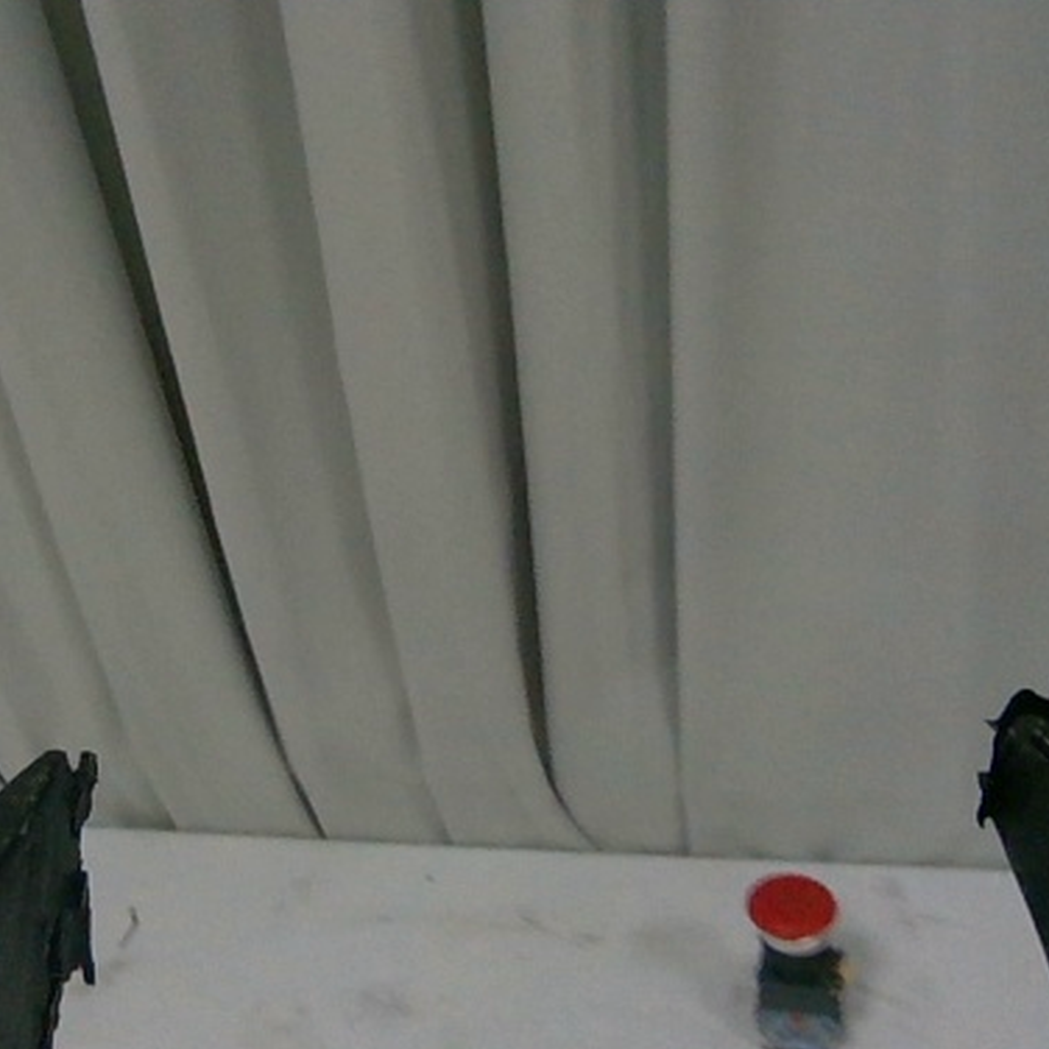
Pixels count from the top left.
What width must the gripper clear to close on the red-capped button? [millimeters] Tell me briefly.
The physical width of the red-capped button comes out to 37 mm.
